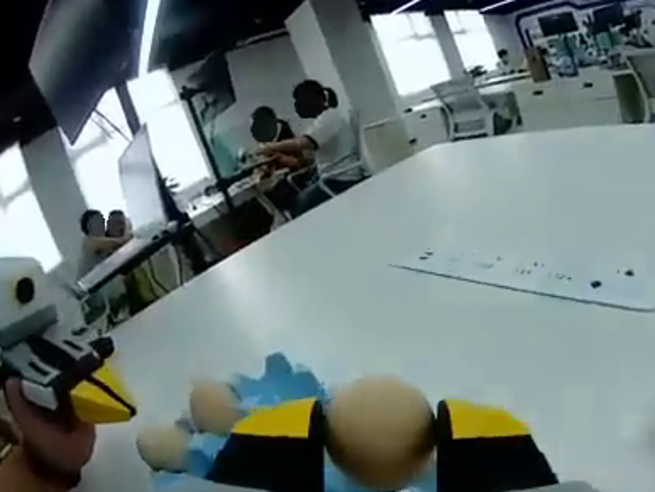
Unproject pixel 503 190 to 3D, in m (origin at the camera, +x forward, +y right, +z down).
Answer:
(0.488, 0.264, -0.085)

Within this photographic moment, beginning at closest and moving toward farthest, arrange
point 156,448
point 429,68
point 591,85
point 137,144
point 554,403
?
point 554,403 < point 156,448 < point 137,144 < point 591,85 < point 429,68

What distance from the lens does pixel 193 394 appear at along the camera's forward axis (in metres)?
0.239

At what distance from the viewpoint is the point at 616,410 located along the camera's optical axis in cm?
12.9

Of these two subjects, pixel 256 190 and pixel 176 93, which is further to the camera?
pixel 176 93

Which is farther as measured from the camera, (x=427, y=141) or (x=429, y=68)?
(x=429, y=68)

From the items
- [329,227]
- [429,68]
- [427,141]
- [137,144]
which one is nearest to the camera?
[329,227]

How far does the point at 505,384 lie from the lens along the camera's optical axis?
0.625ft

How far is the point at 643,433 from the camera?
10.6 centimetres

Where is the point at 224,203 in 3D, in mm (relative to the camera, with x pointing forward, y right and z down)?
(2087, -628, -249)

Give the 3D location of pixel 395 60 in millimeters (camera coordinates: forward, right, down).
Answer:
(4901, 966, -2877)

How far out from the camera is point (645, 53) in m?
1.007

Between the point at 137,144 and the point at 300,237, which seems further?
the point at 137,144

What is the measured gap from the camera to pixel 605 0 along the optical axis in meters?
3.464

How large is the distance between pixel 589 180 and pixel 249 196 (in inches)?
77.64

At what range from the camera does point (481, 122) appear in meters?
2.508

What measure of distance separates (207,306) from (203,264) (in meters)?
0.448

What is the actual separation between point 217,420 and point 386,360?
136 millimetres

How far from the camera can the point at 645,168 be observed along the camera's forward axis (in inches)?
13.32

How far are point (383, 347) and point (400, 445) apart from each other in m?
0.189

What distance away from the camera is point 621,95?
59.65 inches

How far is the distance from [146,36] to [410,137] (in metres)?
2.945

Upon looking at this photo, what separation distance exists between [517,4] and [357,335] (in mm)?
7126
